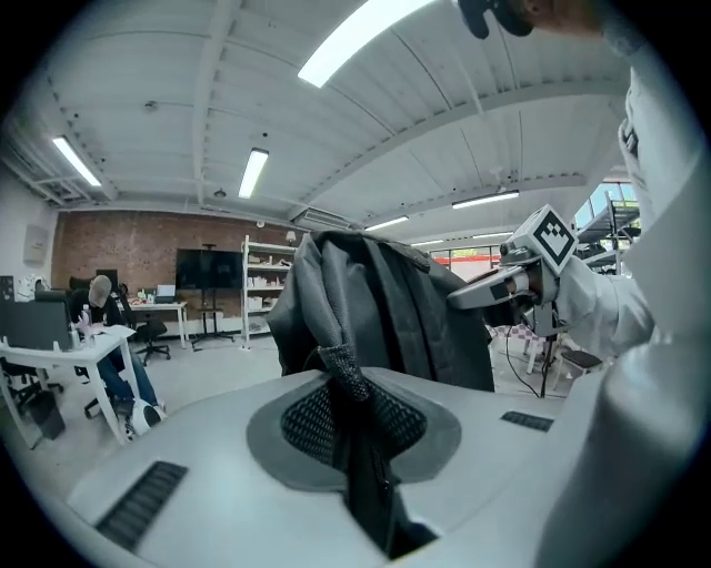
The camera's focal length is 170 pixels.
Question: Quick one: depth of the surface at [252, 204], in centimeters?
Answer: 322

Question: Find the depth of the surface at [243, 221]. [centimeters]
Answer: 325

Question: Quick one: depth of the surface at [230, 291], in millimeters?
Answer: 3082

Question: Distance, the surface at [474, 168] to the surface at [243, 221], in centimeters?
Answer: 457

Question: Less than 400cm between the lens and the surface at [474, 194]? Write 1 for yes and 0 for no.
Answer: 1

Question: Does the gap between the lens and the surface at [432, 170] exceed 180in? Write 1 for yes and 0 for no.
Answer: 0

